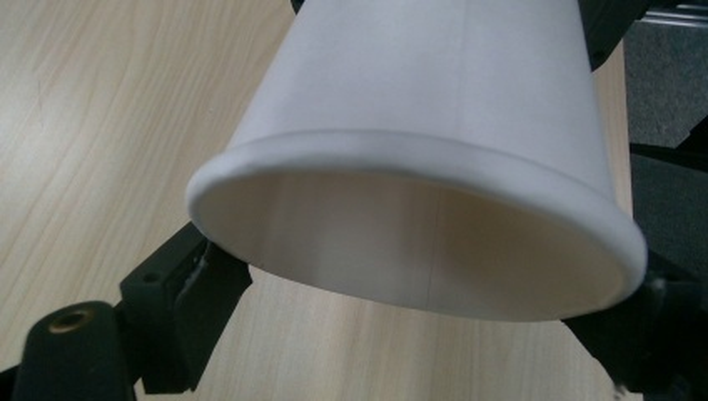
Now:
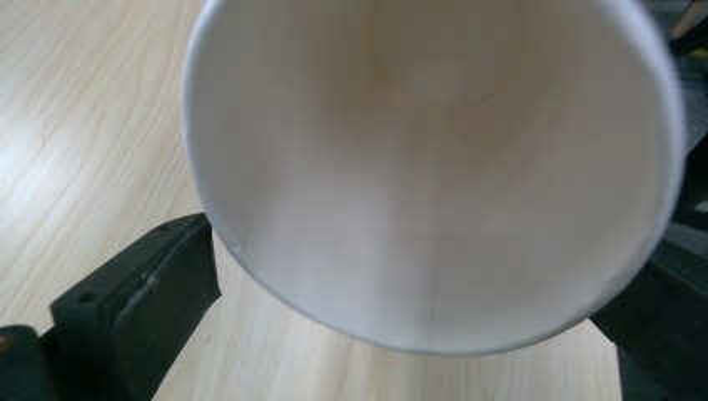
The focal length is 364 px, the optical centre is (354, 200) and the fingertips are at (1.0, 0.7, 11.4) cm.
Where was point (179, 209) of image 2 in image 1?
[183, 167]
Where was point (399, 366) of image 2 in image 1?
[413, 323]
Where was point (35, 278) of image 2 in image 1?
[46, 241]
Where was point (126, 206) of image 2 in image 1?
[129, 166]
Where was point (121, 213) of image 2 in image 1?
[125, 173]
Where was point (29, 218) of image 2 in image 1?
[34, 180]
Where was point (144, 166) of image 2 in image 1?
[144, 124]
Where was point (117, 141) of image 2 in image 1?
[115, 98]
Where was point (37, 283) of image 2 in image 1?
[48, 246]
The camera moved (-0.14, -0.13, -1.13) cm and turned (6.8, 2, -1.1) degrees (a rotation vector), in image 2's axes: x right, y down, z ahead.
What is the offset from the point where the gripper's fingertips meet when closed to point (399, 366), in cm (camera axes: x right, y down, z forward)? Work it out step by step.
In image 1: (413, 323)
Lens distortion: small
Corrected for the turn = (413, 323) rotated by (-6.8, -2, 1.1) degrees = (400, 374)
Parallax in y = 374 - 366 = 8 px, too small to triangulate
Depth ~ 20.7 cm
Right of the camera = (x - centre x) * depth / focal length = (399 - 354) * 20.7 / 364 = 2.6 cm
Down from the camera = (y - centre y) * depth / focal length = (366 - 200) * 20.7 / 364 = 9.4 cm
From the fingertips = (right, down, depth) - fingertips = (2.6, 9.4, 20.7) - (1.0, 0.7, 11.4) = (1.6, 8.7, 9.3) cm
Between the fingers? no
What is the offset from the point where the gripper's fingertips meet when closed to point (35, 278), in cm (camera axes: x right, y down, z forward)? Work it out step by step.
In image 1: (46, 241)
Lens distortion: small
Corrected for the turn = (46, 241) rotated by (-6.8, -2, 1.1) degrees = (16, 281)
Parallax in x = 16 - 35 = -19 px
Pixels from centre = 16 - 354 = -338 px
Depth = (focal length * move right - pixels from centre * move ahead) / parallax = (364 * (-0.14) - (-338) * (-1.13)) / (-19) = (-50.96 - 381.94) / (-19) = -432.9 / (-19) = 22.8 cm
Right of the camera ~ -20.2 cm
Down from the camera ~ 4.9 cm
From the fingertips = (right, down, depth) - fingertips = (-20.2, 4.9, 22.8) - (1.0, 0.7, 11.4) = (-21.2, 4.2, 11.4) cm
Between the fingers? no
